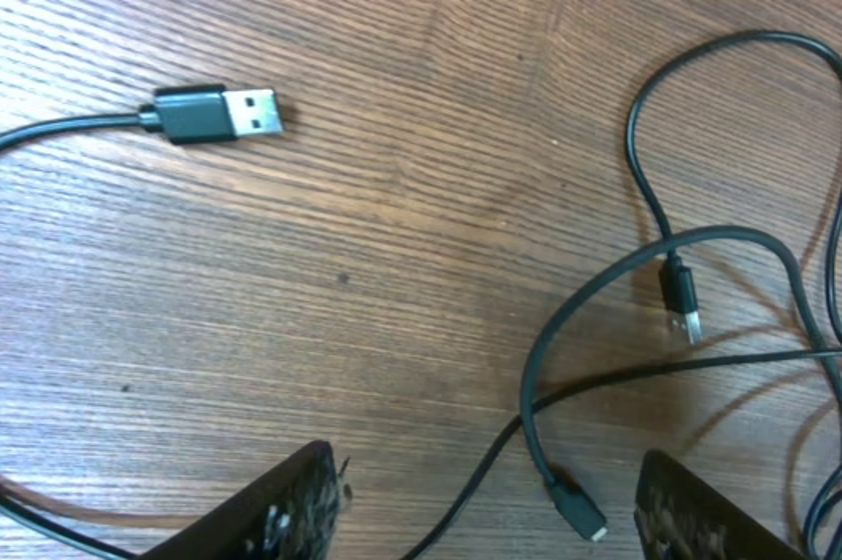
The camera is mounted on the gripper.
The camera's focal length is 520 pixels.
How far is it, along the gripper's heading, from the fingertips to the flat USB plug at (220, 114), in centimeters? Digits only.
7.6
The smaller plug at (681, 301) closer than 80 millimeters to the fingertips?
no
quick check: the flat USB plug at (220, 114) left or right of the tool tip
left
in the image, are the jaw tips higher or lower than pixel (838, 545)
higher
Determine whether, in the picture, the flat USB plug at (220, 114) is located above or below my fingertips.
above
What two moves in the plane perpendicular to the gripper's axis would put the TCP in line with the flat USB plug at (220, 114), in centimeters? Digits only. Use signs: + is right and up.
(-7.4, 5.3)
